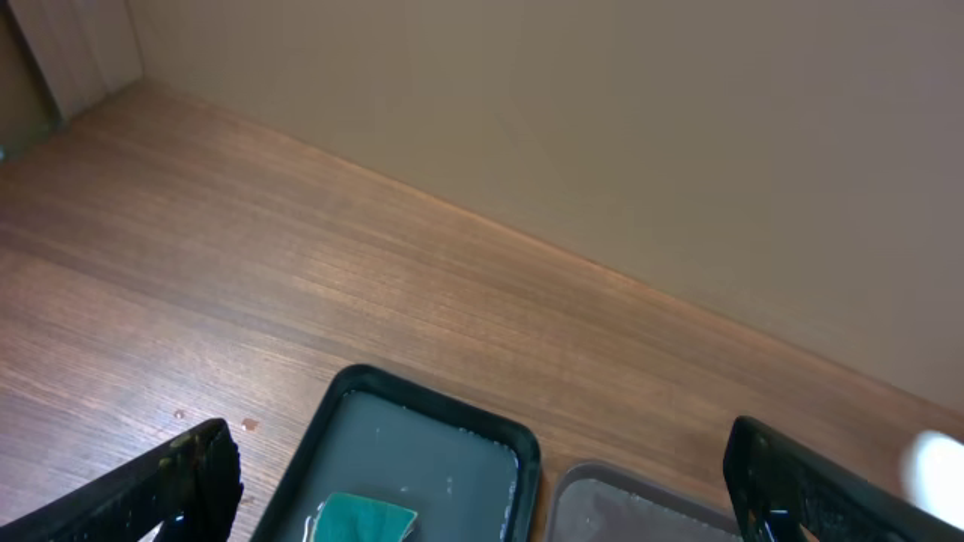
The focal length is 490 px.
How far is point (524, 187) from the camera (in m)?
0.583
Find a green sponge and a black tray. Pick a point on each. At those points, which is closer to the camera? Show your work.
Green sponge: at (356, 518), depth ≈ 35.3 cm
Black tray: at (366, 378), depth ≈ 43.5 cm
Depths: 35.3 < 43.5
Closer: green sponge
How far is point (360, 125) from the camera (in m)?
0.588
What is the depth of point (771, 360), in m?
0.608
